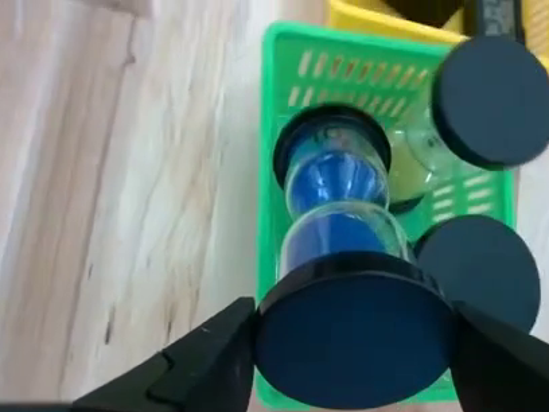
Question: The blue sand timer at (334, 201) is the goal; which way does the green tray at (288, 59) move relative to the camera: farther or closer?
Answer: closer

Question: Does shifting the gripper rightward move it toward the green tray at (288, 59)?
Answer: No.

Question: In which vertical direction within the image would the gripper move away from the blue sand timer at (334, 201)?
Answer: down

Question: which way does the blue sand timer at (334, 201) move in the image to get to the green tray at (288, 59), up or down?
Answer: up

